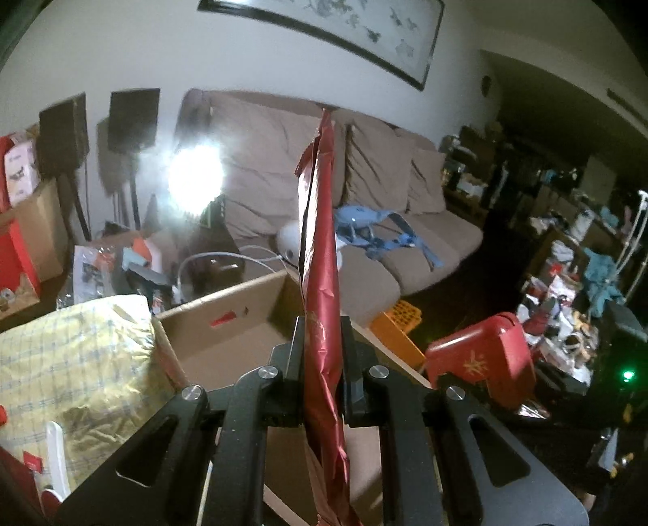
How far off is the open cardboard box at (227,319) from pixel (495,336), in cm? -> The distance is about 36.3 cm.
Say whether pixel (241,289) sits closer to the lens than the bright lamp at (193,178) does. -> Yes.
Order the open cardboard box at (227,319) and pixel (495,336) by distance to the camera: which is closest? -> That's pixel (495,336).
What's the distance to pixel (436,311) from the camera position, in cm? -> Depth: 139.2 cm.
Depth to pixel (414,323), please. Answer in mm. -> 1109 mm from the camera.
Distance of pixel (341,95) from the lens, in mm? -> Its depth is about 1203 mm.
